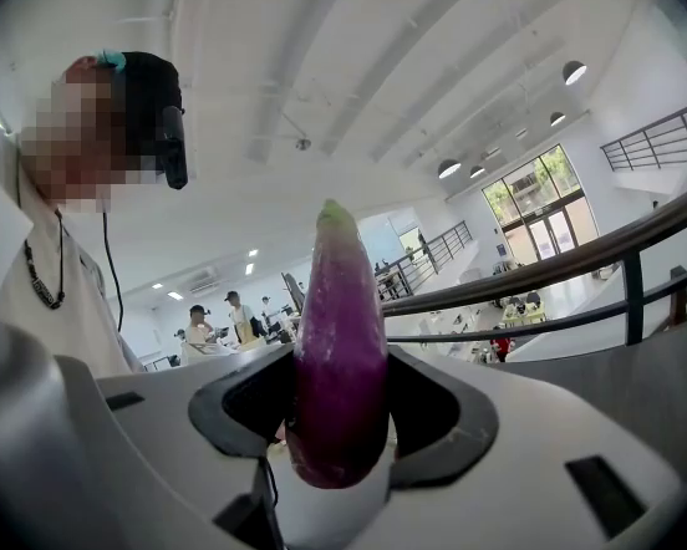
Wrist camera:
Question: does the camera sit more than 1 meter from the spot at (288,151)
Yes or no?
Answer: Yes

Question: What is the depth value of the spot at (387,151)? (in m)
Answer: Approx. 3.79 meters

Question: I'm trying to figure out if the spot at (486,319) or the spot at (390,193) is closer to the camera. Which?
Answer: The spot at (390,193)

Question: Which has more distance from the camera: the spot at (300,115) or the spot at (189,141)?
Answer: The spot at (300,115)

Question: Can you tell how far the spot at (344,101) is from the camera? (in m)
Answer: Approx. 2.29 meters

